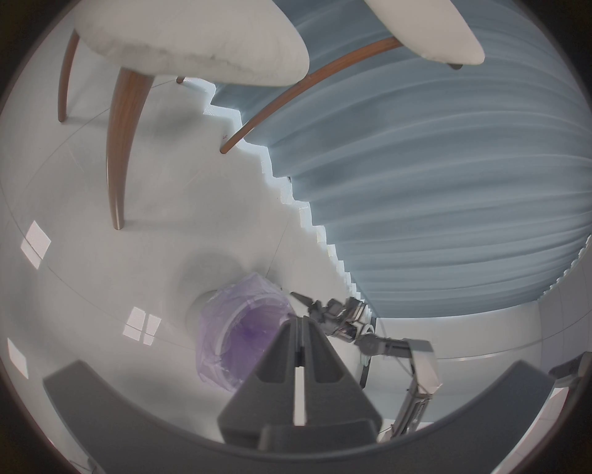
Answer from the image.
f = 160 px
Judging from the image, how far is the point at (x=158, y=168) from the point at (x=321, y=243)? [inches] About 37.8in.
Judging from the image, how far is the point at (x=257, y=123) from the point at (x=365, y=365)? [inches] About 102.8in.
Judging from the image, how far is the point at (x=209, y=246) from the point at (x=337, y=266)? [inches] About 39.6in.
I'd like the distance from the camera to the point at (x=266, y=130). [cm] About 54.0cm.
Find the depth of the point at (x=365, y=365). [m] About 1.673m.
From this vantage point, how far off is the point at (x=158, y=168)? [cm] About 34.2cm.
